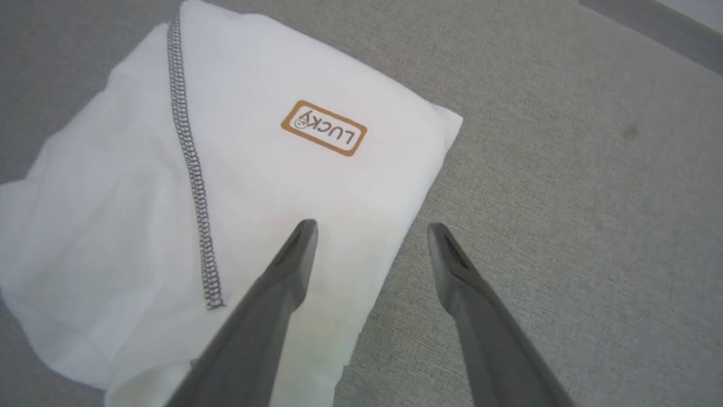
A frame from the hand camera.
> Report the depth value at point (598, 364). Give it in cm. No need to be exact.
About 15 centimetres from the camera.
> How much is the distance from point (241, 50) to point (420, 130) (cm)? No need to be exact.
Straight line: 11 centimetres.
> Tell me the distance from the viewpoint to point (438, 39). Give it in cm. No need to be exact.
About 20 centimetres.
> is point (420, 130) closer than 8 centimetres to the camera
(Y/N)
N.
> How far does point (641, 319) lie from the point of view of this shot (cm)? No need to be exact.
The depth is 16 centimetres.
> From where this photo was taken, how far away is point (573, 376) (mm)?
It's 150 millimetres away.
